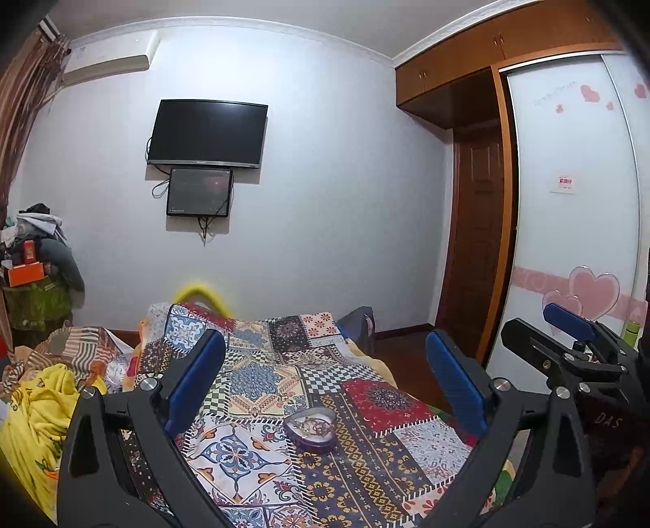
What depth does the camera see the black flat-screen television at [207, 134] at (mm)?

1217 mm

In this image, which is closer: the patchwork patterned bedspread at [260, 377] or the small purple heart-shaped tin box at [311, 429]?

the small purple heart-shaped tin box

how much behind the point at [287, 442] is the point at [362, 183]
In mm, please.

1386 mm

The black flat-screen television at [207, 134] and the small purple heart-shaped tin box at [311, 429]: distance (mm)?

1506 mm

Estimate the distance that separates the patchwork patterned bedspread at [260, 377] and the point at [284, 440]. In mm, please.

178 mm

